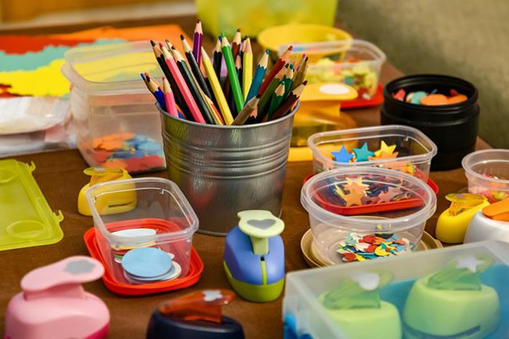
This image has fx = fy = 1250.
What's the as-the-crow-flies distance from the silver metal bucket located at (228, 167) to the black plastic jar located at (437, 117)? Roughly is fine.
252 mm

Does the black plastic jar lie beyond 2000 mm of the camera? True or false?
False

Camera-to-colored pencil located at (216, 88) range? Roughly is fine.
1144 mm

